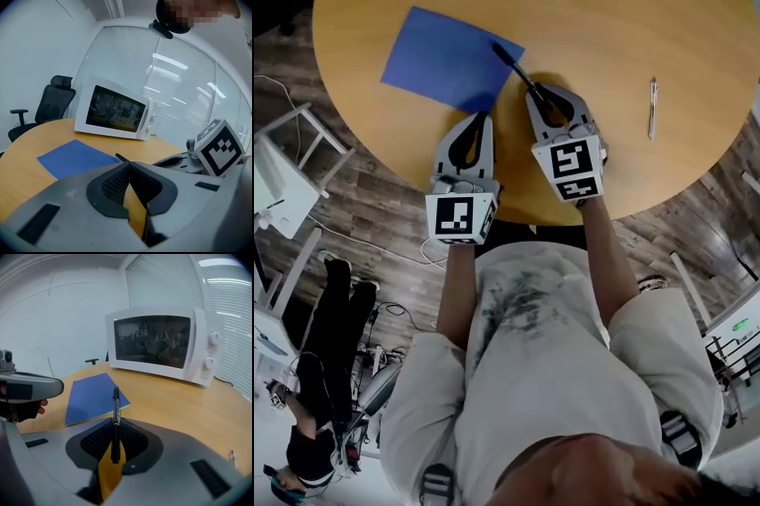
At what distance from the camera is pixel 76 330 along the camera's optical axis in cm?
96.0

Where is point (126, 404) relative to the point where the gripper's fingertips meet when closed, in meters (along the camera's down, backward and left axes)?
(0.004, -0.065, -0.022)

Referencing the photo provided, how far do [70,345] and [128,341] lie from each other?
1314 millimetres

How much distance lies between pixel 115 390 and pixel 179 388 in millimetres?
214

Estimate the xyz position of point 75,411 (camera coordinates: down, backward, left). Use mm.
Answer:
(75, -143, 119)

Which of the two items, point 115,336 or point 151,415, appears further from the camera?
point 115,336

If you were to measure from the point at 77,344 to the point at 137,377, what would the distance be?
4.393ft

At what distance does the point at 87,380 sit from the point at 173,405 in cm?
29.9

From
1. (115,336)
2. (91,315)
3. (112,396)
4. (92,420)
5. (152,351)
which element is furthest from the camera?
(91,315)

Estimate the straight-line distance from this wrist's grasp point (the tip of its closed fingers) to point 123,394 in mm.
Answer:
103

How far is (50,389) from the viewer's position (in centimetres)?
6.6

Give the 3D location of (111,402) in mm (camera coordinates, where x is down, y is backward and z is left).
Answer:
(55, -175, 34)

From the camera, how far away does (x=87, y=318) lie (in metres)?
0.961

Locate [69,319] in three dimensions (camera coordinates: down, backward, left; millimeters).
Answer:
(-1032, -824, 911)

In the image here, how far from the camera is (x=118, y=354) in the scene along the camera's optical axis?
31.6 cm

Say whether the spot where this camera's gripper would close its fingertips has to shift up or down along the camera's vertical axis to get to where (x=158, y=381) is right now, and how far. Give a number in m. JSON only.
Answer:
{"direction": "up", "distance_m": 0.049}

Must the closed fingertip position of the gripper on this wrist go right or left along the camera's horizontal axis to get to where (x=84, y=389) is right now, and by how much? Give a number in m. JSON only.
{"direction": "left", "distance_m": 0.116}

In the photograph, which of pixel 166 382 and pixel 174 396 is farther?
pixel 166 382

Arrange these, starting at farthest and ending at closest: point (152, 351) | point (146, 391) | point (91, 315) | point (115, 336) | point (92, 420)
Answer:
point (91, 315) → point (115, 336) → point (152, 351) → point (146, 391) → point (92, 420)

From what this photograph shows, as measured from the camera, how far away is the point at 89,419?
0.426 feet

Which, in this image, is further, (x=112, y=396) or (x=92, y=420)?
(x=112, y=396)

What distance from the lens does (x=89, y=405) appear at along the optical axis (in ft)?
0.532

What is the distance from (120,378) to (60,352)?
140.5 centimetres

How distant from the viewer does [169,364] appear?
0.244 m

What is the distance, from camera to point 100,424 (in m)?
0.082

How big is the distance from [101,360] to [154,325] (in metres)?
1.360

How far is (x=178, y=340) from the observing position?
0.651 feet
